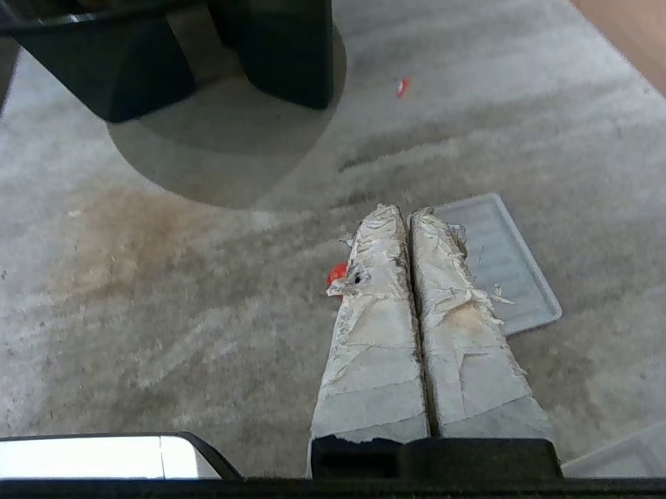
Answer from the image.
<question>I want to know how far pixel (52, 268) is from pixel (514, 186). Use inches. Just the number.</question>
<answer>36.0</answer>
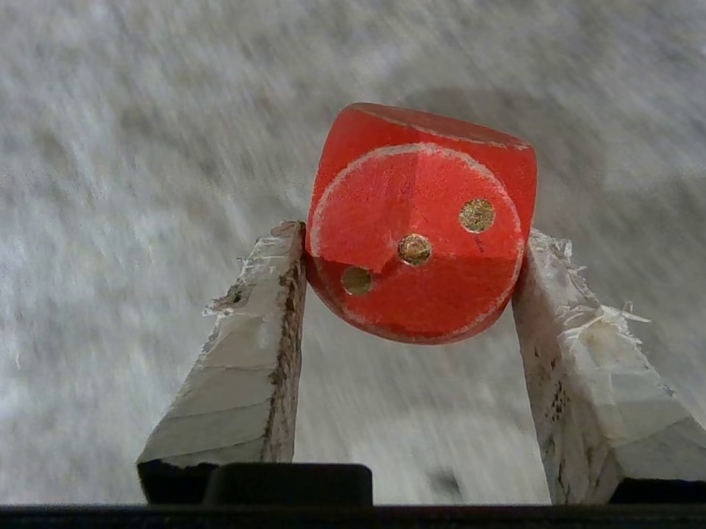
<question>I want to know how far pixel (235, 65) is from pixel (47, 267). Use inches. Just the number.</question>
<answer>4.6</answer>
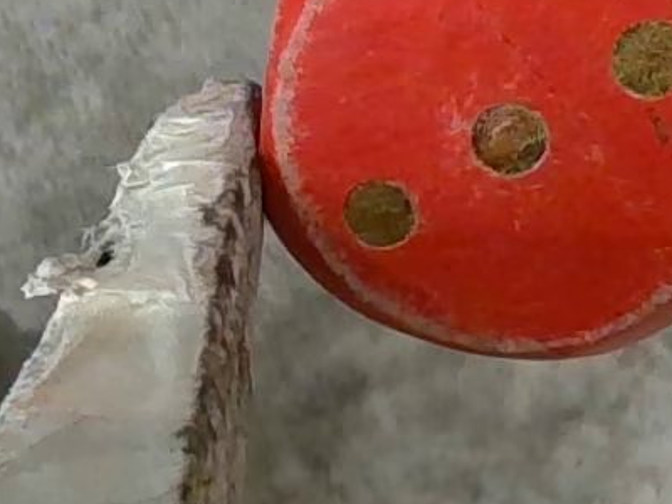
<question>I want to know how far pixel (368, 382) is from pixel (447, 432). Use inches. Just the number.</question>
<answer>2.0</answer>
